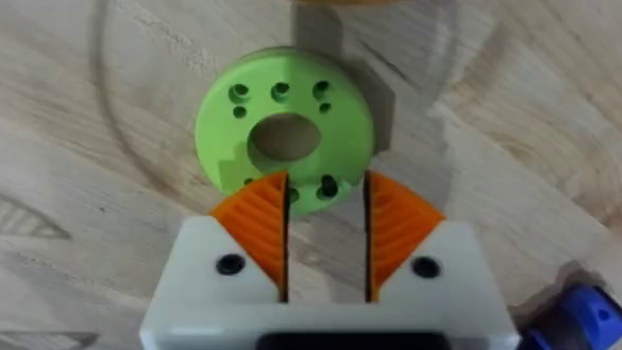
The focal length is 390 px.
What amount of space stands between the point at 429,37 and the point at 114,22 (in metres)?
0.146

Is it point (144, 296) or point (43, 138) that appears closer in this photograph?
point (43, 138)

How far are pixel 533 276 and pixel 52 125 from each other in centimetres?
31.5

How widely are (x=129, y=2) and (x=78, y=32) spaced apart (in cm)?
2.9

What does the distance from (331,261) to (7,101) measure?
200mm

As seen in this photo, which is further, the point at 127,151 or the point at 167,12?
the point at 127,151

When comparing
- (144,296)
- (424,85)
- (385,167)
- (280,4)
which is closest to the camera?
(280,4)

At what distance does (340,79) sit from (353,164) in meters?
0.044

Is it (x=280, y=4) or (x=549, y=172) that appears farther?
(x=549, y=172)

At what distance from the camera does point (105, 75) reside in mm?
190

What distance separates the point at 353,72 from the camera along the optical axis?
19.2 cm

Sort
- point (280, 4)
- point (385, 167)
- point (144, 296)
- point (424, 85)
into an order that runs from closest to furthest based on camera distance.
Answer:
point (280, 4)
point (424, 85)
point (385, 167)
point (144, 296)

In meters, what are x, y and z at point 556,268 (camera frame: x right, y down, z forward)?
(0.172, 0.066, 0.271)

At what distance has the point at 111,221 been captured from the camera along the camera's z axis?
0.238 metres

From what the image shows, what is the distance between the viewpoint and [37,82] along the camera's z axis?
0.191m

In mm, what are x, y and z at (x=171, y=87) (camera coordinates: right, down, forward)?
(-69, -44, 194)

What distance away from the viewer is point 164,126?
0.673 ft

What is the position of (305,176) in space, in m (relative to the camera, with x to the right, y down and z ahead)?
(-0.003, 0.000, 0.202)

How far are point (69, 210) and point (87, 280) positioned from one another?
0.059 meters

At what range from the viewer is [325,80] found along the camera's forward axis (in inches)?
6.82

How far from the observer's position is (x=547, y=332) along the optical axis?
27.5 cm

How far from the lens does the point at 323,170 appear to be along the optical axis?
19.9 centimetres

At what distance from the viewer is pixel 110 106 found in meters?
0.199
